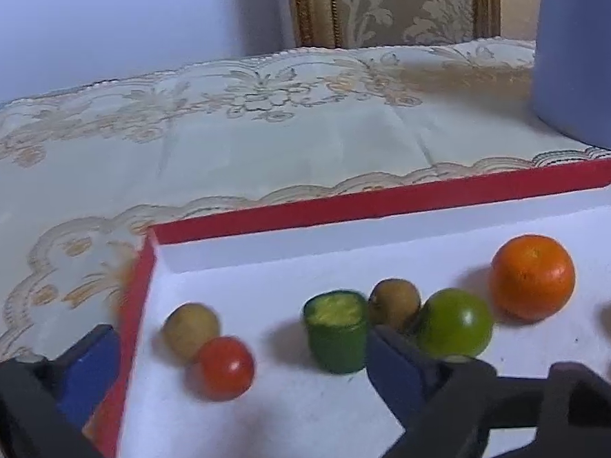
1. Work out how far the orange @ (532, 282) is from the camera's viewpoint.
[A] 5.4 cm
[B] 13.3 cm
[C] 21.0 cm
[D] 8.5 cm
C
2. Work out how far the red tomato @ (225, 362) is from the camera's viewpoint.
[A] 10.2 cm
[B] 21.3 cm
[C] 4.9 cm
B
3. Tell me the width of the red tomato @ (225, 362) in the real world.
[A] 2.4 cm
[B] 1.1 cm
A
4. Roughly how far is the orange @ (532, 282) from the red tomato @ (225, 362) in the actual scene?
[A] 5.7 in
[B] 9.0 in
A
